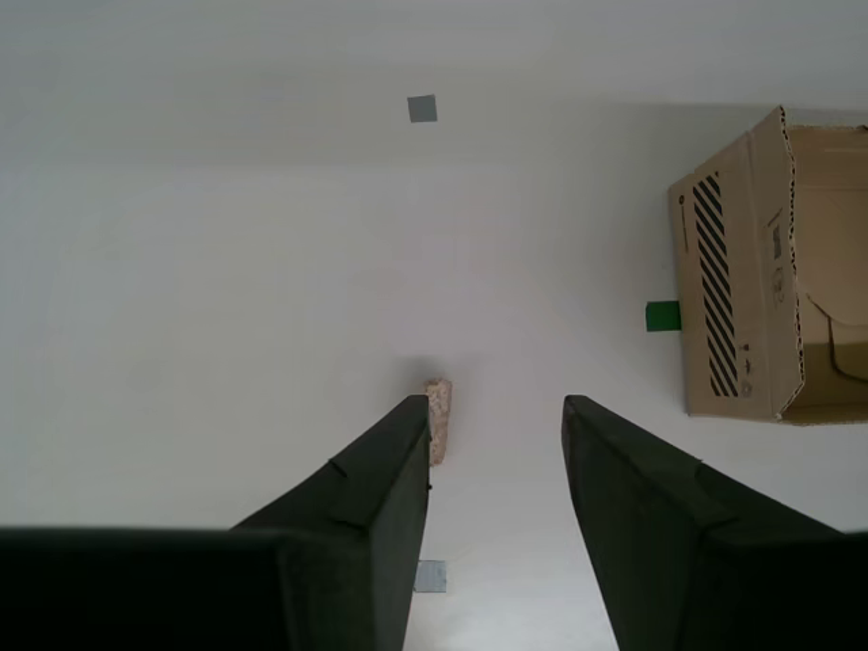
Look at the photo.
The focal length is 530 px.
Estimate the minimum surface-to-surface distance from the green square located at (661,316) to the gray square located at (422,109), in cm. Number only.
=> 23.8
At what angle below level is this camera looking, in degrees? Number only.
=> 83
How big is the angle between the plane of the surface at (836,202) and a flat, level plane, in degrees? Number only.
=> 4
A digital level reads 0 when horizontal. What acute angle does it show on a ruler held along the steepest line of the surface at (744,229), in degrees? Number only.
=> 86
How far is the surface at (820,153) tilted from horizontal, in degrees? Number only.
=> 85
